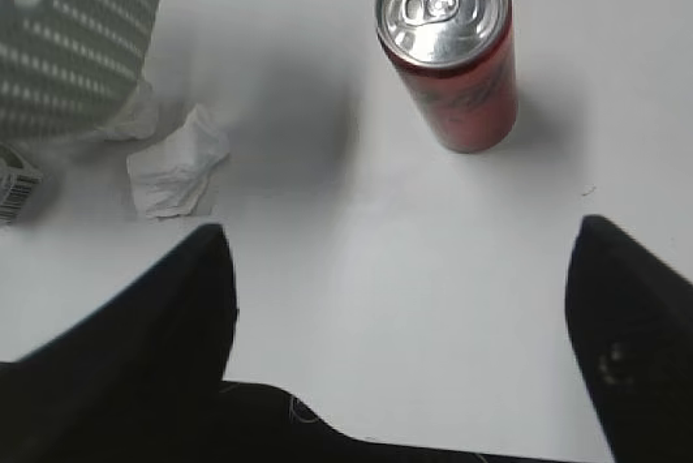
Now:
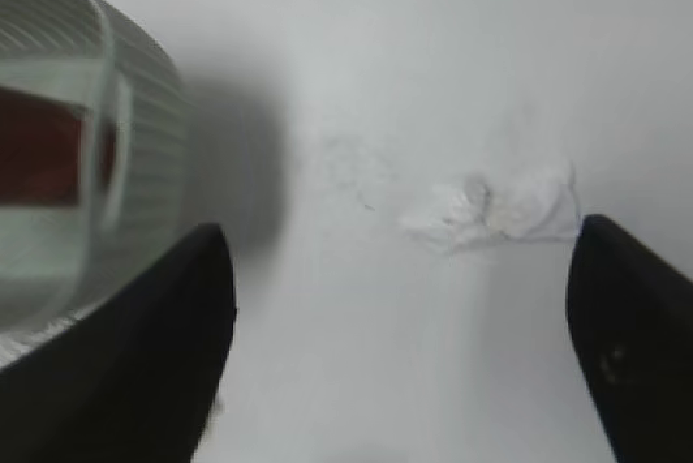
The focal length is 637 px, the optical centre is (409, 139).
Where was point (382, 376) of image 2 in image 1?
[380, 97]
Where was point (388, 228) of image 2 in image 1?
out of view
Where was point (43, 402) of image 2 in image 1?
on the gripper
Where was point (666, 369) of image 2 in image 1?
on the gripper
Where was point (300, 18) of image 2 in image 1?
out of view
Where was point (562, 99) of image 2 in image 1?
out of view
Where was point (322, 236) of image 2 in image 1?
out of view
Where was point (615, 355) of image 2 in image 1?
on the gripper
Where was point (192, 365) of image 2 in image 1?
on the gripper
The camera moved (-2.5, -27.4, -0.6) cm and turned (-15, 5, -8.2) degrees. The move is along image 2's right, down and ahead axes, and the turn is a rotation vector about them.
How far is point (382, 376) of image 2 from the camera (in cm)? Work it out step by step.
Same point in image 1: (380, 97)
Lens distortion: small
Corrected for the turn = (380, 97) rotated by (15, -5, 8.2) degrees = (340, -86)
Shift in y = -86 - 376 = -462 px
Pixels from centre = -86 - 139 = -225 px
Depth = (focal length * move down - pixels from centre * move ahead) / shift = (637 * (-27.4) - (-225) * (-0.6)) / (-462) = (-17453.8 - 135) / (-462) = -17588.8 / (-462) = 38.1 cm
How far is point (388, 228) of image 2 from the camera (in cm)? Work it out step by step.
Same point in image 1: out of view, so can't triangulate
Depth by eye: about 38.4 cm
